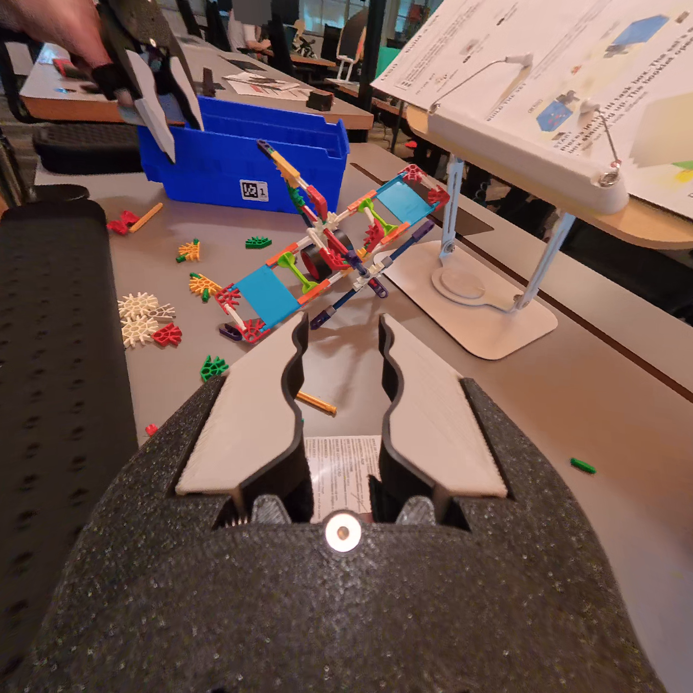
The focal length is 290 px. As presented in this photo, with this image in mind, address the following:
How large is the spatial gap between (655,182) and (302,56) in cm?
487.3

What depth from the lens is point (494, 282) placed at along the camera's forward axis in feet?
1.380

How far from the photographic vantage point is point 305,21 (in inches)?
185.30

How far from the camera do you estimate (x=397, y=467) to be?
0.072m

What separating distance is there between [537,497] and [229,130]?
70.2cm

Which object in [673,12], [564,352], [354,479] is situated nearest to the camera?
[354,479]

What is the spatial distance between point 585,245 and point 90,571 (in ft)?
5.186

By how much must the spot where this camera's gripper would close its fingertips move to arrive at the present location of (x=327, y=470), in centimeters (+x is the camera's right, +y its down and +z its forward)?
(-1.4, 10.1, 4.9)

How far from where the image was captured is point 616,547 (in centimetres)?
20.9

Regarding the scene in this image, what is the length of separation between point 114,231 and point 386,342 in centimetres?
43.9

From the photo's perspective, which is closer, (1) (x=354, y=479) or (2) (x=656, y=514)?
(1) (x=354, y=479)

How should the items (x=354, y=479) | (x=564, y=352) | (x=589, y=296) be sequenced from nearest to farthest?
(x=354, y=479) < (x=564, y=352) < (x=589, y=296)

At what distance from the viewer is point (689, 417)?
30.3 centimetres

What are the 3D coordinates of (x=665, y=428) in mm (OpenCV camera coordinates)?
(316, 81, 288)

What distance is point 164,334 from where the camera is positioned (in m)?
0.276

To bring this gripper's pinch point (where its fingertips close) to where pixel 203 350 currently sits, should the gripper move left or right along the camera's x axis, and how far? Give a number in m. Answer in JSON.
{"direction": "left", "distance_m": 0.136}

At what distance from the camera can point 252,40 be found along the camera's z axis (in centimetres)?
319.3

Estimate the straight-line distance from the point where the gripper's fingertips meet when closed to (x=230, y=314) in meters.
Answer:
0.173

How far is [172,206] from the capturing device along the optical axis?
1.469 feet

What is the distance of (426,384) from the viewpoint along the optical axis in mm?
91

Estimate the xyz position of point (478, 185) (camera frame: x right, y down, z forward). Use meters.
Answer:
(0.950, -1.154, 2.087)

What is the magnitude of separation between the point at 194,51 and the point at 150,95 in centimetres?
149.6

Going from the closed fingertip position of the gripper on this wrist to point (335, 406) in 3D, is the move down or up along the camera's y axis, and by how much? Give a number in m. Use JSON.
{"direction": "down", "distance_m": 0.068}

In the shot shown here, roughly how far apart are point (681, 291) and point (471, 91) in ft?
3.982

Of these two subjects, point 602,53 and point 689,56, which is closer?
point 689,56

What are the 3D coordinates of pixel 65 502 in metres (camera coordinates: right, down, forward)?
(-0.160, 0.089, 0.166)
